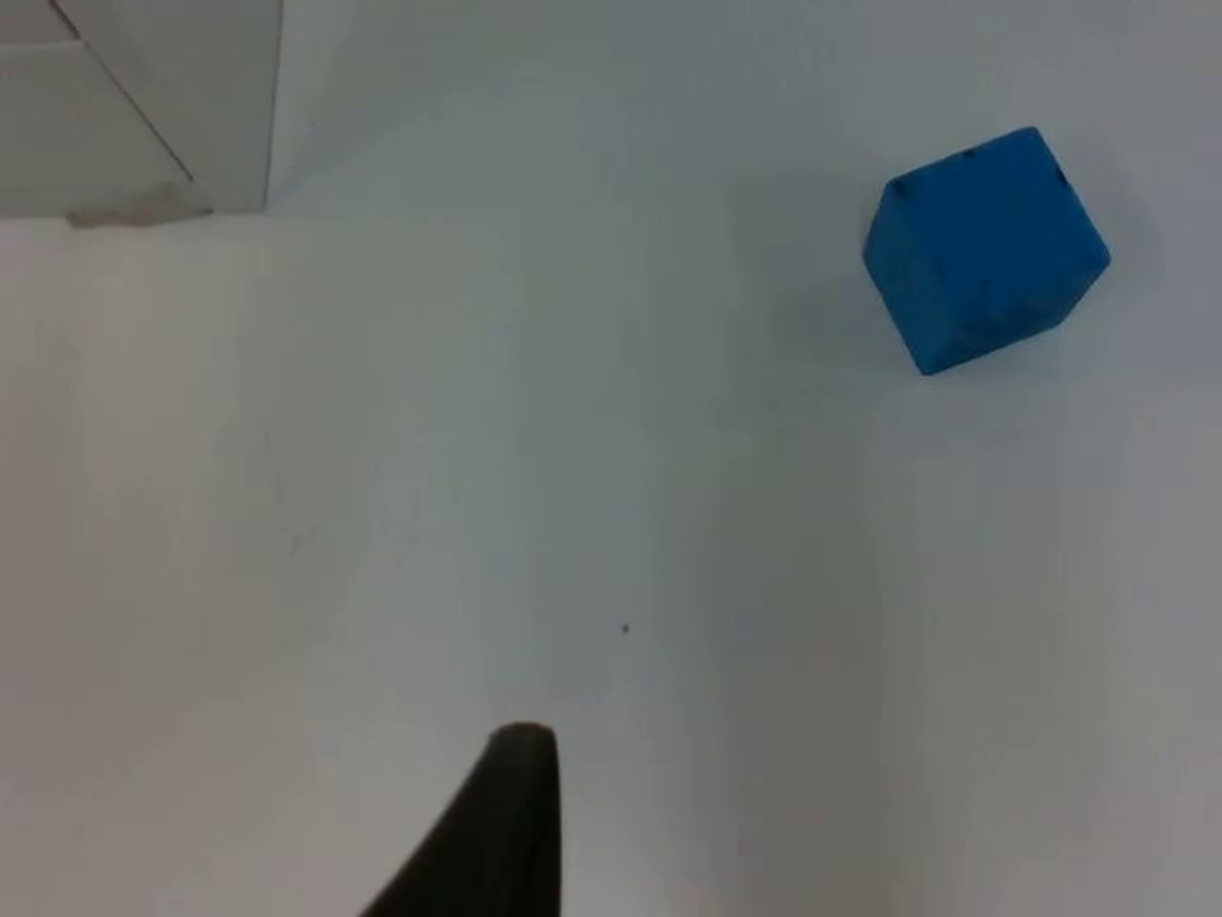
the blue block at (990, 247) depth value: 34.5 centimeters
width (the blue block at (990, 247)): 6.7 centimeters
